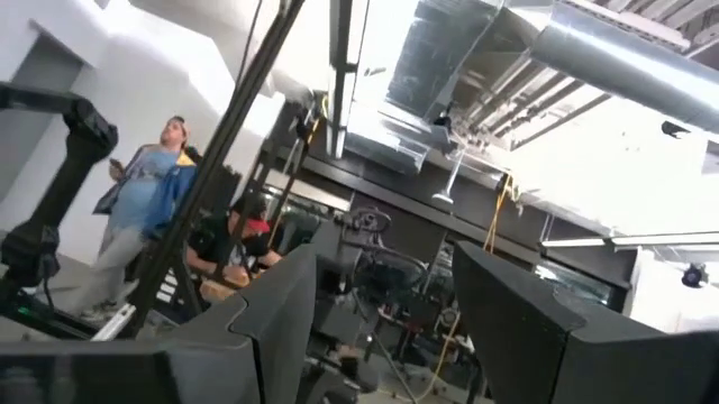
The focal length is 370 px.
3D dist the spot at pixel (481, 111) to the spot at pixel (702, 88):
1.90m
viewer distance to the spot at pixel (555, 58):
1.79m
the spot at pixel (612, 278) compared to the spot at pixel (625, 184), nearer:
the spot at pixel (625, 184)
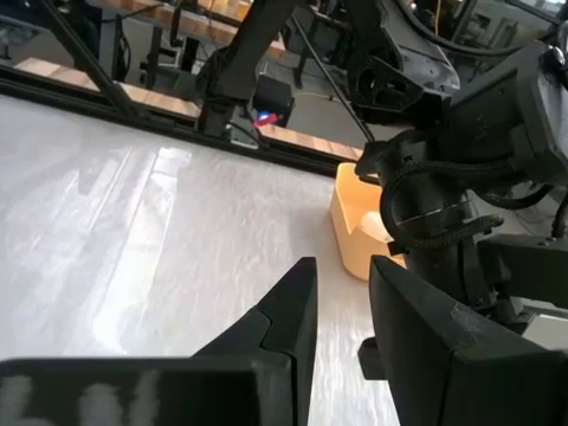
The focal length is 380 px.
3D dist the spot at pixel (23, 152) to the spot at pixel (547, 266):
0.60m
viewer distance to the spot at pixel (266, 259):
0.50m
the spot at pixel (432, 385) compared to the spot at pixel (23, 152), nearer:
the spot at pixel (432, 385)
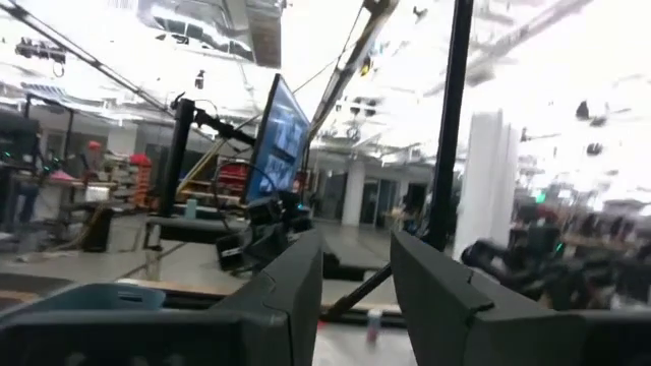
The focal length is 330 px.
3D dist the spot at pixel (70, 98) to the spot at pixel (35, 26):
0.85m
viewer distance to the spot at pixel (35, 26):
3.93m
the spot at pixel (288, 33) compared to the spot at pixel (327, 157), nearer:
the spot at pixel (288, 33)
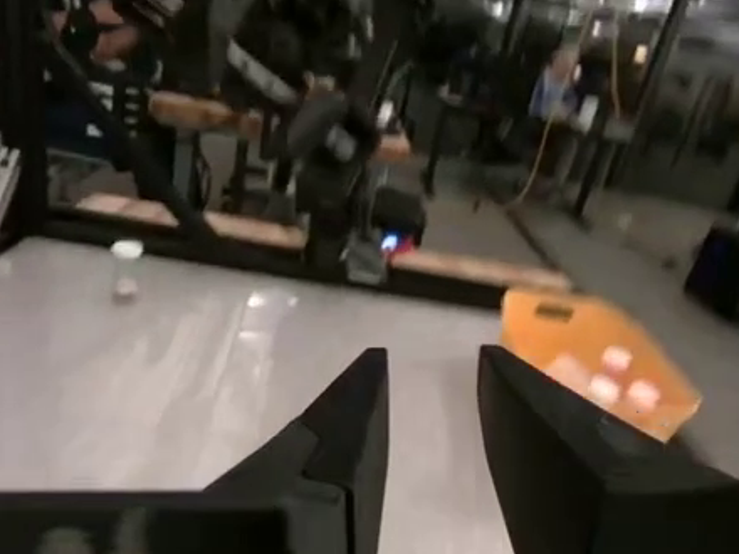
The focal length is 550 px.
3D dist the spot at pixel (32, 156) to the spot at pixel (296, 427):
0.69m
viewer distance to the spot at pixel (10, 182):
0.63m
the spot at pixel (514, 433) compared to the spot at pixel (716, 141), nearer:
the spot at pixel (514, 433)
